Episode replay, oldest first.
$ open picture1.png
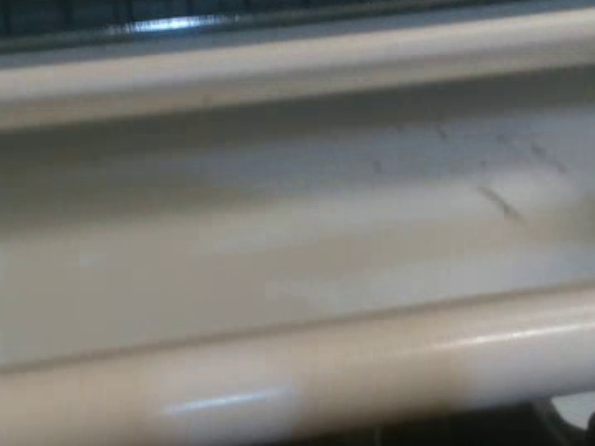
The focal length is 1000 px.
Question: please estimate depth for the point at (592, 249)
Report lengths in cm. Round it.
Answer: approximately 40 cm

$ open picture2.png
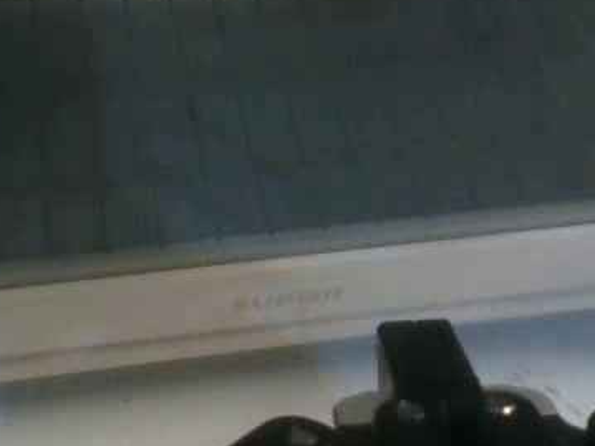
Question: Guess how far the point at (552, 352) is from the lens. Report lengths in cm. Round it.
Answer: approximately 46 cm

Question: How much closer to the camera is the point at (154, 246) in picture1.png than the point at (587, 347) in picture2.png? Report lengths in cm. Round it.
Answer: 8 cm

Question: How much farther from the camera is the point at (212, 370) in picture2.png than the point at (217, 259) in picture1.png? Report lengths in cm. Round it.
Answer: 6 cm

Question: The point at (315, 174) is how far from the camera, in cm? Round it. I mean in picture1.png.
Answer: approximately 41 cm

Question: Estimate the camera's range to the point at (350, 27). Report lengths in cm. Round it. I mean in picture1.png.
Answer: approximately 45 cm

